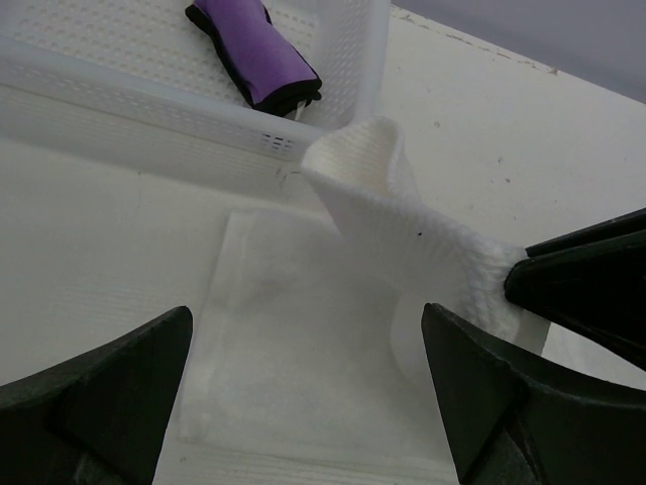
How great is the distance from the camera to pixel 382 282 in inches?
14.58

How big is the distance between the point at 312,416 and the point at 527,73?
1.701 ft

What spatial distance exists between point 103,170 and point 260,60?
16.6cm

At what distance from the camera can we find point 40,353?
0.281m

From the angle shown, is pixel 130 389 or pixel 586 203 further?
pixel 586 203

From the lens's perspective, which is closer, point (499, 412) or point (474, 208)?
point (499, 412)

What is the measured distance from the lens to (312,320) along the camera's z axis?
1.111 feet

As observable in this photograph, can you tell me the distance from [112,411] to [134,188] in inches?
11.14

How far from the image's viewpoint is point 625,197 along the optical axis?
521 millimetres

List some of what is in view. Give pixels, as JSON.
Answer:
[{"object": "white mesh basket", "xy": [150, 101]}]

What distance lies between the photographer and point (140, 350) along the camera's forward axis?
105 mm

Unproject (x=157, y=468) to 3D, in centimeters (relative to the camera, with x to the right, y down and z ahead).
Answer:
(-12.4, 16.1, 28.2)

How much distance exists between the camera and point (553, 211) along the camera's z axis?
473mm

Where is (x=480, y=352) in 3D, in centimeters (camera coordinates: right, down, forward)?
(3.8, 2.6, 9.7)

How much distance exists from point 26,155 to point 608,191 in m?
0.646

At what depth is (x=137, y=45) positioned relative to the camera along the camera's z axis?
36.8cm

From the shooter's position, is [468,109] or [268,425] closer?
[268,425]

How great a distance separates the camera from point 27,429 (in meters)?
0.065
